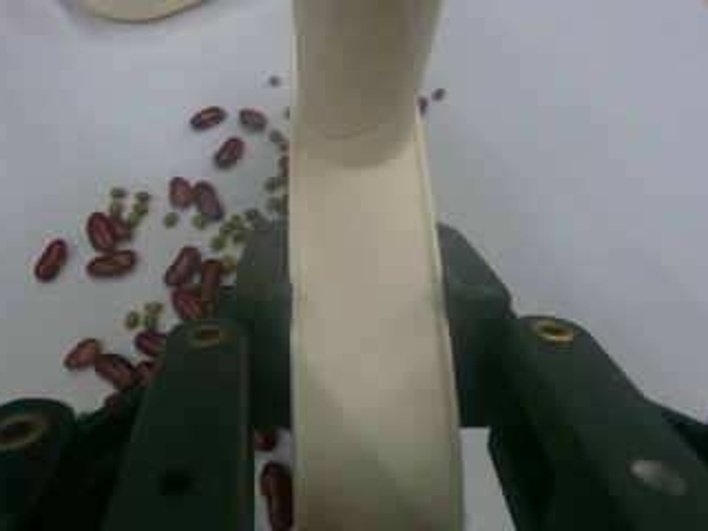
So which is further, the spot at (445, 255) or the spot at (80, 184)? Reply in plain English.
That would be the spot at (80, 184).
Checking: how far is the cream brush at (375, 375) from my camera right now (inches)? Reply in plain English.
Around 3.1 in.
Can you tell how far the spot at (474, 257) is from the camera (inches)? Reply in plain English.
It's about 3.6 in away.
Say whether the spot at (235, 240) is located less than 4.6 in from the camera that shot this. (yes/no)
No.
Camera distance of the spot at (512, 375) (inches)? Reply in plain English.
Roughly 2.9 in from the viewpoint.
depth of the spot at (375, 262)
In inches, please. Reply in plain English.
Depth: 3.4 in.
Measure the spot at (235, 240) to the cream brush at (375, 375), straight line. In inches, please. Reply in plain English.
I'd say 4.1 in.
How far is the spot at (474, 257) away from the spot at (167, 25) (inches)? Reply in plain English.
roughly 7.9 in
